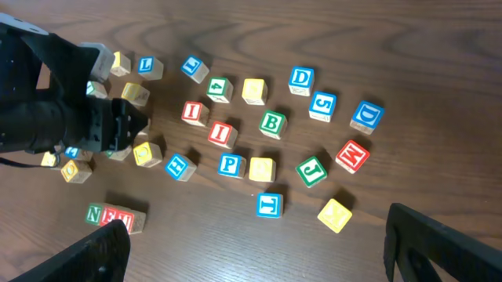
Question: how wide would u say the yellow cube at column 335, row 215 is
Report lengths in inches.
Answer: 1.2 in wide.

